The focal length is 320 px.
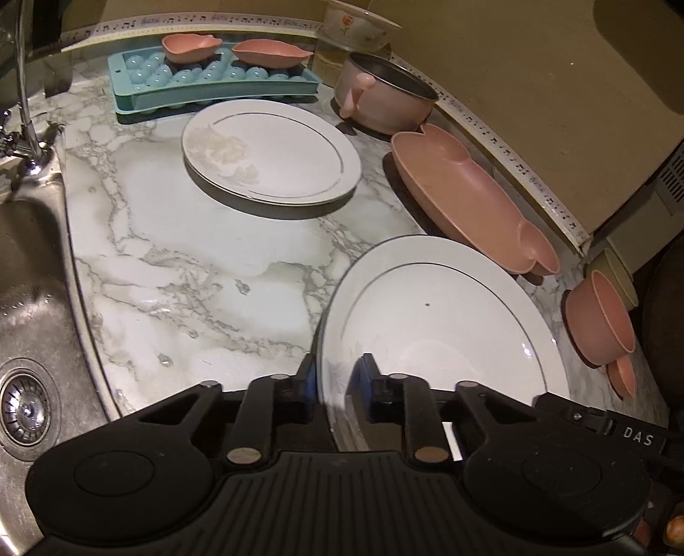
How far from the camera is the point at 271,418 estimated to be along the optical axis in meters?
0.076

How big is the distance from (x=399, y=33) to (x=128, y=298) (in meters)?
0.502

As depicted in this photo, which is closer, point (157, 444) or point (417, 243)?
point (157, 444)

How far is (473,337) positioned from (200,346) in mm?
184

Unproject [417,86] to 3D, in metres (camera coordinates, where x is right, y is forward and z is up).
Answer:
(0.104, 0.363, 0.268)

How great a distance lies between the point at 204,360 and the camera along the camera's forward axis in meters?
0.155

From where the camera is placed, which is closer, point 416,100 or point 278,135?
point 278,135

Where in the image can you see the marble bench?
(179, 265)

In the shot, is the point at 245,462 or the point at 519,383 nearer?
the point at 245,462

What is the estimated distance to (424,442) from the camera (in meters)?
0.065

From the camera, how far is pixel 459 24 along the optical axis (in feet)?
1.005

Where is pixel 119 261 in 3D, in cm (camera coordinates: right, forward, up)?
(-13.3, 16.1, 1.5)

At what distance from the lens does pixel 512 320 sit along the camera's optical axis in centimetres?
22.9

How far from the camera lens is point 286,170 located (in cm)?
25.4

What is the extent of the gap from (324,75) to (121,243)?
0.370 meters

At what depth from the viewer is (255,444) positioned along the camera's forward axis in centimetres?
6.4

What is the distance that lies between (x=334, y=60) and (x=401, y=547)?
48.4 cm

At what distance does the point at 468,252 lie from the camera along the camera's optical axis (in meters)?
0.229
